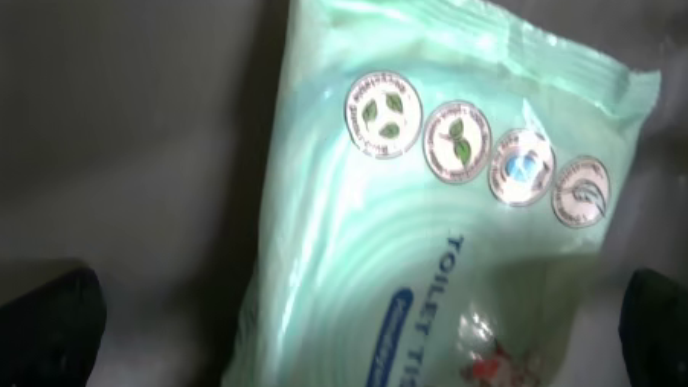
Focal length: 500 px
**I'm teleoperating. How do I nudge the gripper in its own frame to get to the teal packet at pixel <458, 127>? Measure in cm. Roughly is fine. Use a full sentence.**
Move 2 cm to the right, 3 cm up and 1 cm forward.

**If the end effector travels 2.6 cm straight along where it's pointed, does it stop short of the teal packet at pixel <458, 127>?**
No.

